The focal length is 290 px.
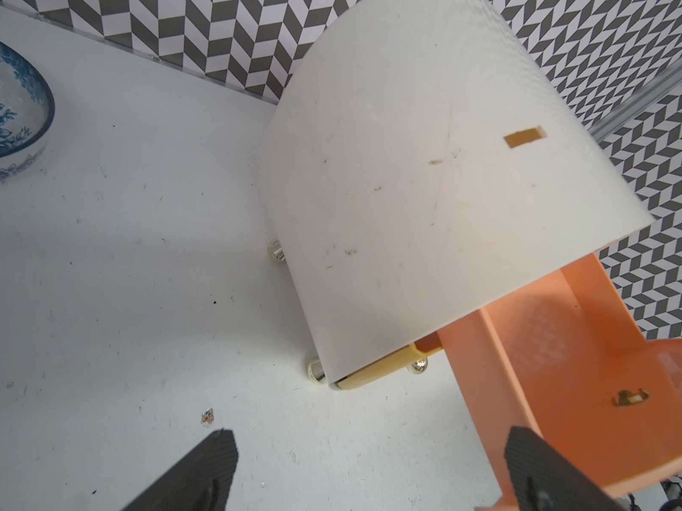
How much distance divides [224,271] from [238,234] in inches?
1.70

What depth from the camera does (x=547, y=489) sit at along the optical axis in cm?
6.5

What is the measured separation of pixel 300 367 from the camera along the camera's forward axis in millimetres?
277

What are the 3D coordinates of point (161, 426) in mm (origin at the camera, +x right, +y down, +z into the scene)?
(-132, 118, 209)

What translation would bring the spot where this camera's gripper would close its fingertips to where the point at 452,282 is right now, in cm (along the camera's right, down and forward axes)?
(4.7, -4.3, 3.4)

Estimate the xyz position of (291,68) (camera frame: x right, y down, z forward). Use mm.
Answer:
(-69, -246, 416)

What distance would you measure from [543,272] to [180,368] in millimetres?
254

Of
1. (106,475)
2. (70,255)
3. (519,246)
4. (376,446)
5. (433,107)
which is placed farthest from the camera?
(376,446)

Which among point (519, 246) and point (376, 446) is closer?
point (519, 246)

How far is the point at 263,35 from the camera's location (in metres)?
0.377

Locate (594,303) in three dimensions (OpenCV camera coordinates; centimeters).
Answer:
(21.6, 3.8, 23.5)

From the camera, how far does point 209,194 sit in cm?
31.1

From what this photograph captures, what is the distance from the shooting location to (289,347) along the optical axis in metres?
0.280

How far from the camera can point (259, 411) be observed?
9.59 inches

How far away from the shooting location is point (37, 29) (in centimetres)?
30.1

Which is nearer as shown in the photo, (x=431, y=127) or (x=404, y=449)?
(x=431, y=127)

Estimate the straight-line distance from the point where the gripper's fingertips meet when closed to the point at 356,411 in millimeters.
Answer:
216

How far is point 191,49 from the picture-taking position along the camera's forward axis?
375 millimetres

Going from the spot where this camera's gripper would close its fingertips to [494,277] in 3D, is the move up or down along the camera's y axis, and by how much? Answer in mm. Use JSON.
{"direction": "up", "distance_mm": 46}

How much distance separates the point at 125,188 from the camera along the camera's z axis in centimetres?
27.3

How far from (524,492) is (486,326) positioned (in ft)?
0.187

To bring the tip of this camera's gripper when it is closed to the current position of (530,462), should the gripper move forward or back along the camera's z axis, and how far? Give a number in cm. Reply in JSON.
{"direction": "back", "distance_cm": 2.0}

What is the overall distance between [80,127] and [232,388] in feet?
0.873

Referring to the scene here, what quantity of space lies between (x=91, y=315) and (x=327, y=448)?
218 millimetres

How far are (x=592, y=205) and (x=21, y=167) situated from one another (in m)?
0.366

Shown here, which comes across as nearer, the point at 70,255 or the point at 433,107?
the point at 433,107

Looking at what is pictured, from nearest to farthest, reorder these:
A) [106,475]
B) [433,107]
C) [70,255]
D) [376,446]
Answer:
[433,107] < [106,475] < [70,255] < [376,446]
